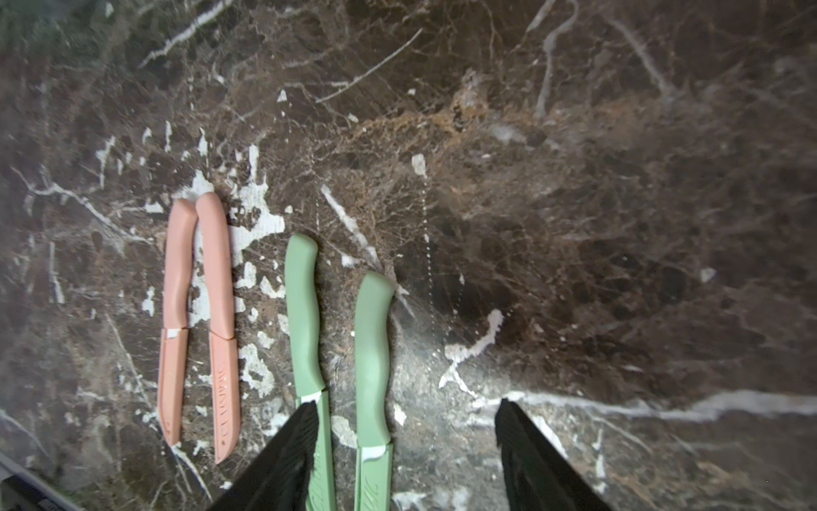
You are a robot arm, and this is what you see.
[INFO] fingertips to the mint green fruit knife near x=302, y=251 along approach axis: 8.1 centimetres
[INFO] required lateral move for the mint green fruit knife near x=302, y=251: left
